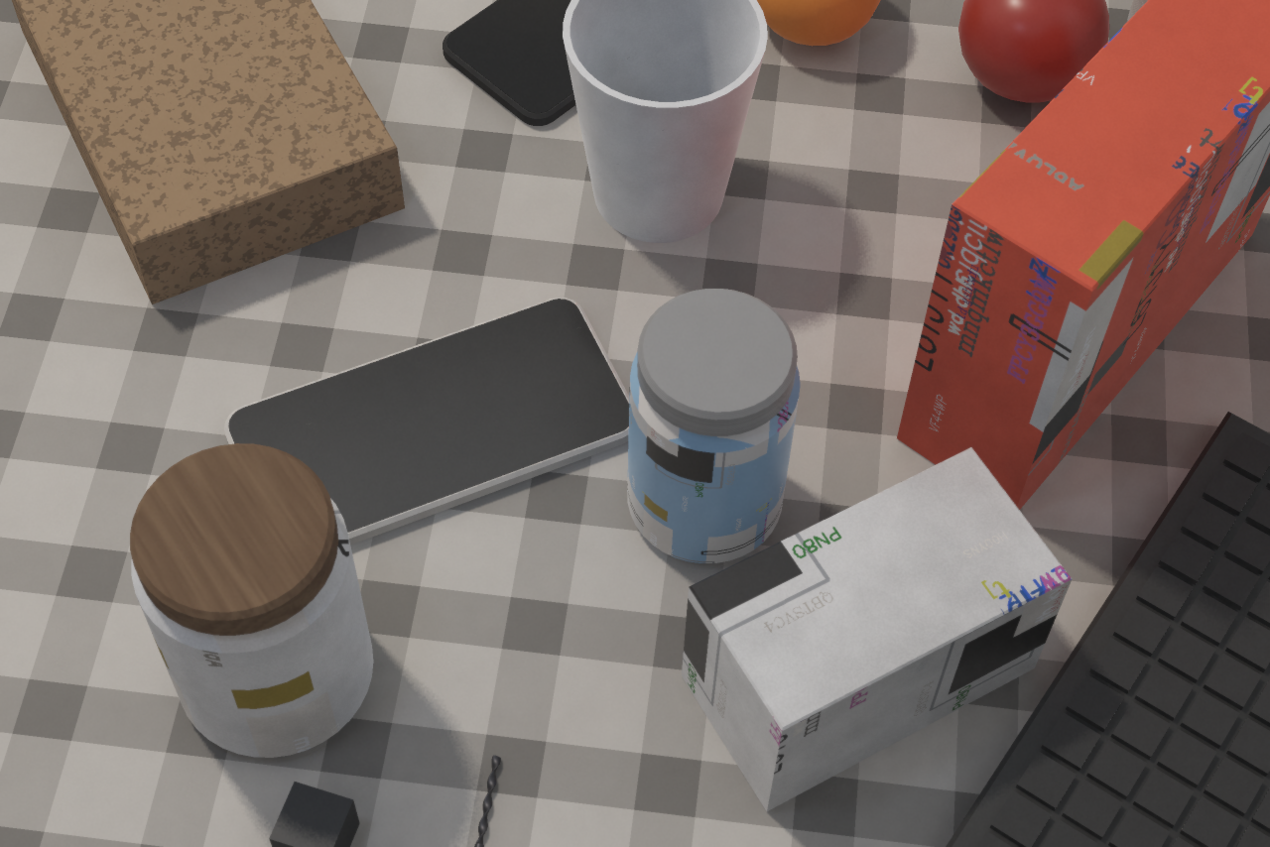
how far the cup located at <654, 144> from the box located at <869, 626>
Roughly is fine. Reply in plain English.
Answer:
The Euclidean distance from the cup located at <654, 144> to the box located at <869, 626> measures 229 mm.
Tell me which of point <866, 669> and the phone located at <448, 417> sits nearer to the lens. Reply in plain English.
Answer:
Between the phone located at <448, 417> and point <866, 669>, the nearer to the camera turns out to be point <866, 669>.
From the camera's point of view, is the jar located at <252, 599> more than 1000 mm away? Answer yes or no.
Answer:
no
